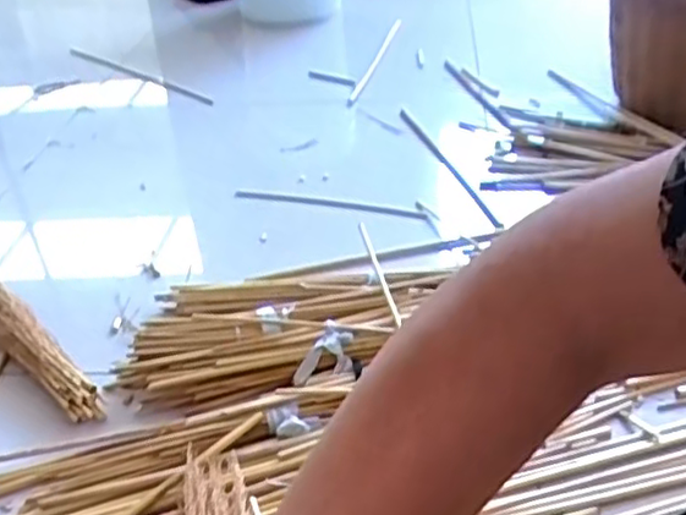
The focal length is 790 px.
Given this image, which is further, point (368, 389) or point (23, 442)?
point (23, 442)

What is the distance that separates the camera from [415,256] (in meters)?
1.18

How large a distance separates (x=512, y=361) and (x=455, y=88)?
1.90 metres

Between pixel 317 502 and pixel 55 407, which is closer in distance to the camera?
pixel 317 502

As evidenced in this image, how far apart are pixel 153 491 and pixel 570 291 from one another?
58.6cm

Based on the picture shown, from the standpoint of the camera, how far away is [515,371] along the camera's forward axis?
0.29 metres

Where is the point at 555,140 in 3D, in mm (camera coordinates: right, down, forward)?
(458, -252, 1692)

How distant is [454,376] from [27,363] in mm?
751

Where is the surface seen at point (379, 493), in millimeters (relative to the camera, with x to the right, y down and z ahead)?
(13, 83, 276)

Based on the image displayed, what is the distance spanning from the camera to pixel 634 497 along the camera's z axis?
2.431 feet

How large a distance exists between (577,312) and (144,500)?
58.3 centimetres

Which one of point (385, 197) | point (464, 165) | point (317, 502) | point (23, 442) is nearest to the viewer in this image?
point (317, 502)

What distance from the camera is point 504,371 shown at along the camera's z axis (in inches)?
11.26

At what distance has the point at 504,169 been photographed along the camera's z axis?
1567mm

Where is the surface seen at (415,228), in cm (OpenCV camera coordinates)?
(12.1, -4.9, 132.4)

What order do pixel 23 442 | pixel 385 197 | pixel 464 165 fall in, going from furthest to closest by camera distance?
pixel 385 197 → pixel 464 165 → pixel 23 442

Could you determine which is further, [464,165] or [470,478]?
[464,165]

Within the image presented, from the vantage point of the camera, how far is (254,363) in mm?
892

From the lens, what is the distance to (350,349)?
35.50 inches

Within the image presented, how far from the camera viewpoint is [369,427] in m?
0.29

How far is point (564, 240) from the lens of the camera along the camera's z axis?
28.9 centimetres

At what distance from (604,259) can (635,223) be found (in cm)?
1.8

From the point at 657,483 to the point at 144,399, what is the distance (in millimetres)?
537
